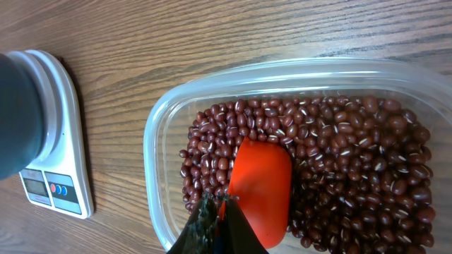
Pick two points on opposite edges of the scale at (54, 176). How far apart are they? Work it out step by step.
True span: about 21.7 cm
Edges: (36, 50), (59, 211)
Span in pixels = sqrt((59 - 36)^2 + (211 - 50)^2) = 163 px
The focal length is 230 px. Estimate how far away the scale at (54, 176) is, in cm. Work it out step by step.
Depth = focal length * true span / span in pixels = 230 * 21.7 / 163 = 30.6 cm
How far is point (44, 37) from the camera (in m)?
0.316
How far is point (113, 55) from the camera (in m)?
0.253
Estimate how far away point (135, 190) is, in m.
0.260
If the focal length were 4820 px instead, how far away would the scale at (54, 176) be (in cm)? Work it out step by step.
Depth = focal length * true span / span in pixels = 4820 * 21.7 / 163 = 641.7 cm
